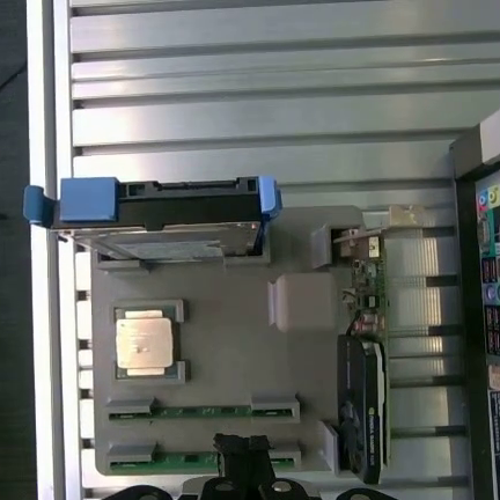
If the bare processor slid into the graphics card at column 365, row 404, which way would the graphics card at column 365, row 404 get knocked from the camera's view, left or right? right
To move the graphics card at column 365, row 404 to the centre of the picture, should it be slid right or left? left
